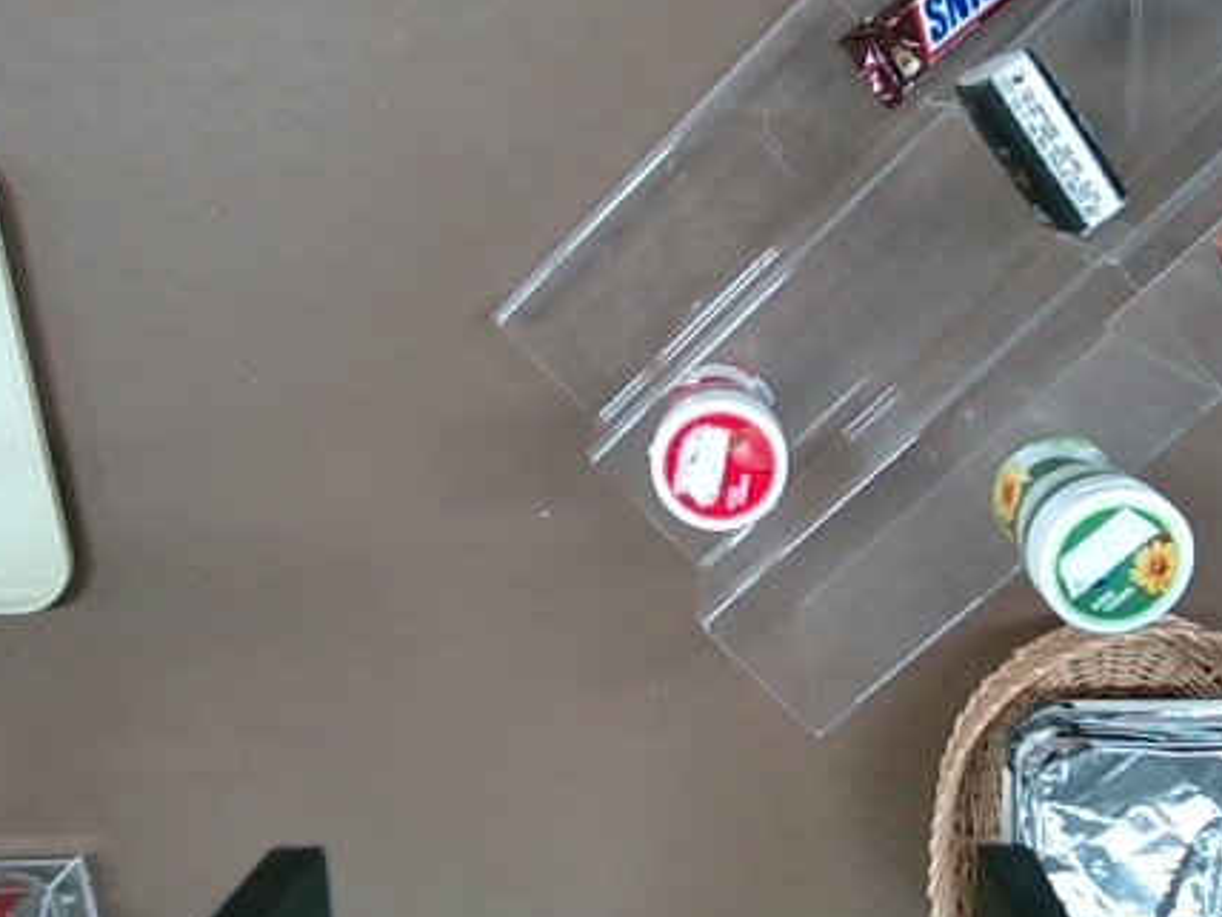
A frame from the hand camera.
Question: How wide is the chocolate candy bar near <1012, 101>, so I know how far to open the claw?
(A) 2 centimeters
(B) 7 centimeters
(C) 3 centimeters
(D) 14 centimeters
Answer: (C)

